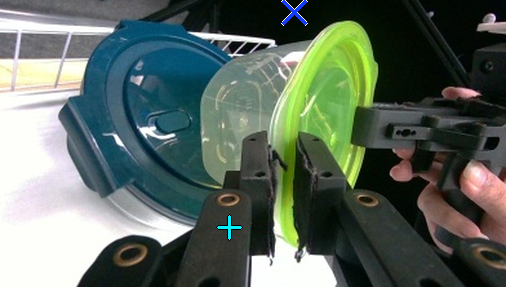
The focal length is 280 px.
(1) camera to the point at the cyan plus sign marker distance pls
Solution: around 6.1 cm
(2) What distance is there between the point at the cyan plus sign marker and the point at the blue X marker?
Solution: around 131.6 cm
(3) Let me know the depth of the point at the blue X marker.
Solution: around 122.3 cm
